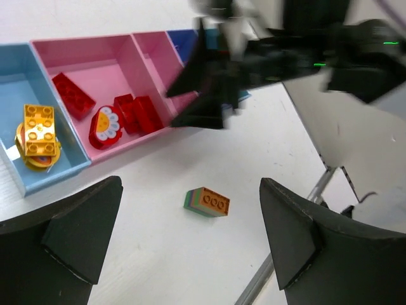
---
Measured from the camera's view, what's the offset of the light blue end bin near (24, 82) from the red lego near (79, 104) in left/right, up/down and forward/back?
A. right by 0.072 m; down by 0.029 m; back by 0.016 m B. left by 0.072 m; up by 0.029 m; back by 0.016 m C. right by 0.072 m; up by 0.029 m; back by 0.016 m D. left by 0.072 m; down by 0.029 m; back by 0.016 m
B. left by 0.072 m; up by 0.029 m; back by 0.016 m
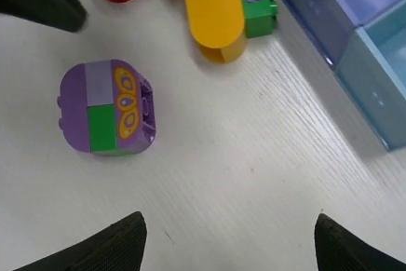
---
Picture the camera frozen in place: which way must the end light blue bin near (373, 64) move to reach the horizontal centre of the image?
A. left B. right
A. left
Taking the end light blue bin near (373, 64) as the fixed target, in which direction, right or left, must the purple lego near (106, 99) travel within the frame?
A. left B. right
B. right
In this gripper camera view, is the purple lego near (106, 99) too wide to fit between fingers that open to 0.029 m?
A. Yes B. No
A. Yes
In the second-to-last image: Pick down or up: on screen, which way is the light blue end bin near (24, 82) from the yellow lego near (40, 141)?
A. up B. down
A. up
